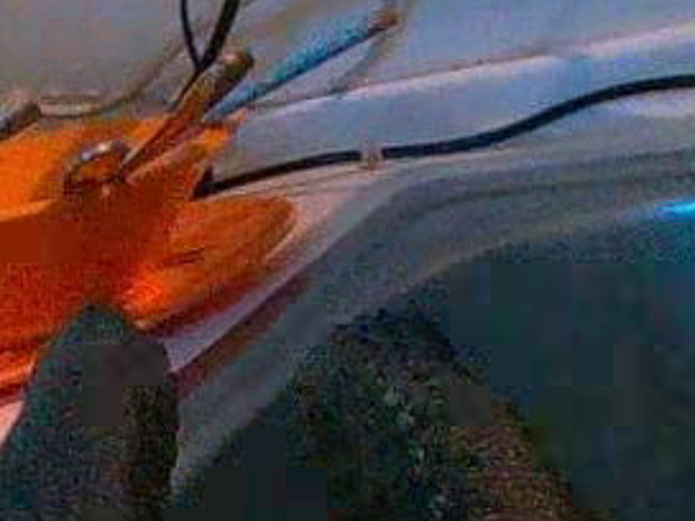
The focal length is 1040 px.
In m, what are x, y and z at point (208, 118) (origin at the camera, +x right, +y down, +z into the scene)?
(-0.051, -0.051, 0.373)

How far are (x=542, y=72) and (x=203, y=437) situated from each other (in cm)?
25.9

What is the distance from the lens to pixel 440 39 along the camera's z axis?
0.49 meters

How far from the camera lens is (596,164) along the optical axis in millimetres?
414

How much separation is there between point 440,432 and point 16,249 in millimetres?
267

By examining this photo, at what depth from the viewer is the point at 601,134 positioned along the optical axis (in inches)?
17.85

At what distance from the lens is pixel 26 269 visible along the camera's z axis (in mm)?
330

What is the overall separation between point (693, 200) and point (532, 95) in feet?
0.39

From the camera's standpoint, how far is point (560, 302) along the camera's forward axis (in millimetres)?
380

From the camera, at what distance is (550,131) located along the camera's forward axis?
18.54 inches

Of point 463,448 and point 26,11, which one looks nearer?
point 463,448

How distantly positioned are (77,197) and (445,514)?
264 mm

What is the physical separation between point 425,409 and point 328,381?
18 mm

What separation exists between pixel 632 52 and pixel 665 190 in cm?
9.3

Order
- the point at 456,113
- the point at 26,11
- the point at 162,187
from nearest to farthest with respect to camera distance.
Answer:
1. the point at 162,187
2. the point at 456,113
3. the point at 26,11

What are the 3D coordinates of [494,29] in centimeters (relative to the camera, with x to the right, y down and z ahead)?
(6.3, -10.3, 47.9)

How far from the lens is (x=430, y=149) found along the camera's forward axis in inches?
19.37

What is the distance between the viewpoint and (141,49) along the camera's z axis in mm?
550

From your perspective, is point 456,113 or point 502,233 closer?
point 502,233

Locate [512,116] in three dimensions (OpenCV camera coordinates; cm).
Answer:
(7.1, -6.4, 47.9)

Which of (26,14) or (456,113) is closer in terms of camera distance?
(456,113)

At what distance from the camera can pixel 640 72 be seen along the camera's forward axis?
45.3 centimetres

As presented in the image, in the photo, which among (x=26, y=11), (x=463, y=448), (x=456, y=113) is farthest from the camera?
(x=26, y=11)
